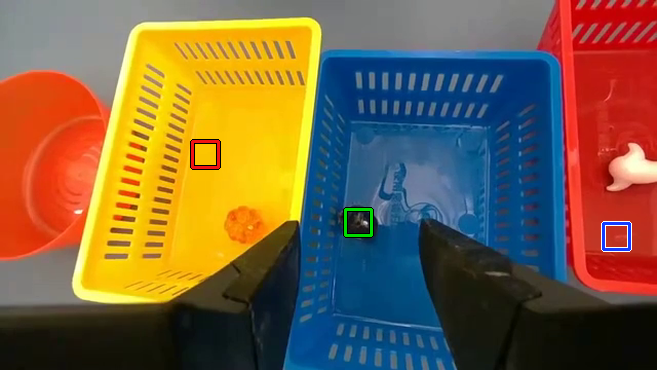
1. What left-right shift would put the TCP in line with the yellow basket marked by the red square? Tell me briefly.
Maybe 9.4 cm to the left.
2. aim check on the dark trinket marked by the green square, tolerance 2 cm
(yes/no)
No
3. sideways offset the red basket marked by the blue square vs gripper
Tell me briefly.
Close to 14.6 cm to the right.
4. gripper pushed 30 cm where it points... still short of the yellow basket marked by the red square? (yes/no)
No
